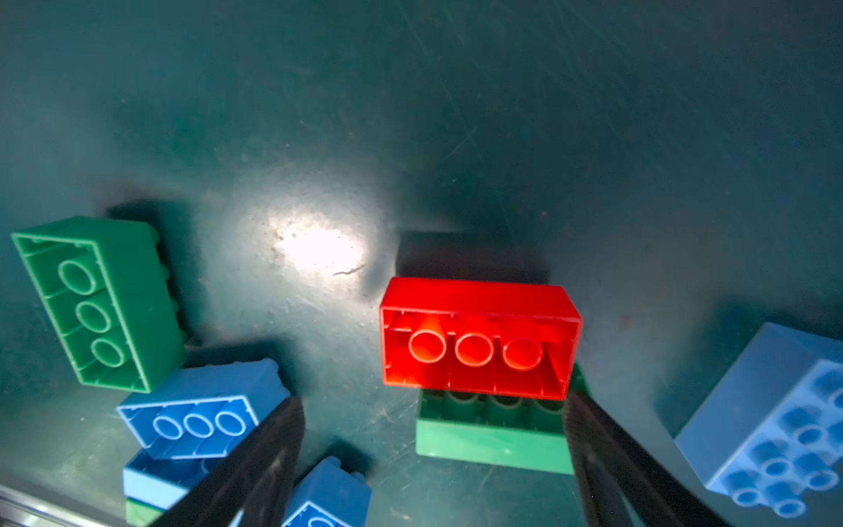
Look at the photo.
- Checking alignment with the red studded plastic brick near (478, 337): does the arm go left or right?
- Right
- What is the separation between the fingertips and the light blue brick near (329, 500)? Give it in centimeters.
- 8.9 centimeters
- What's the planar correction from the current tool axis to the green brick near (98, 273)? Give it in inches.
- Left by 4.6 inches; up by 1.2 inches
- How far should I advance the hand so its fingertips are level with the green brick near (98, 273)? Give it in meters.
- 0.031 meters
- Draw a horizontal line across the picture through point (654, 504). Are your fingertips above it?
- Yes
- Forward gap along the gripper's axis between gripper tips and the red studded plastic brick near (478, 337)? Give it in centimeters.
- 1.4 centimeters
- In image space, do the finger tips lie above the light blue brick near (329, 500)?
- Yes
